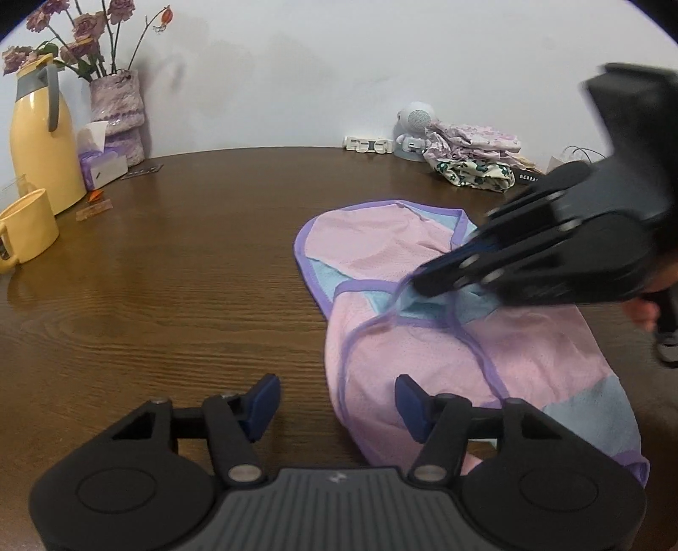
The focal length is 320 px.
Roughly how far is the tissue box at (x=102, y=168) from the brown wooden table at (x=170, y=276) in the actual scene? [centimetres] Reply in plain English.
As the crow flies, the tissue box at (x=102, y=168) to the brown wooden table at (x=170, y=276) is 43.8 centimetres.
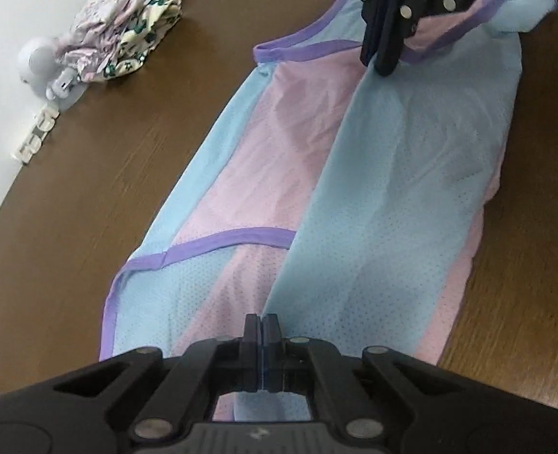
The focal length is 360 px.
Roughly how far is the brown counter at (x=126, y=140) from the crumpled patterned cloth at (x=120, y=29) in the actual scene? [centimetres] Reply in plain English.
As the crow flies, the brown counter at (x=126, y=140) to the crumpled patterned cloth at (x=120, y=29) is 16.7 centimetres.
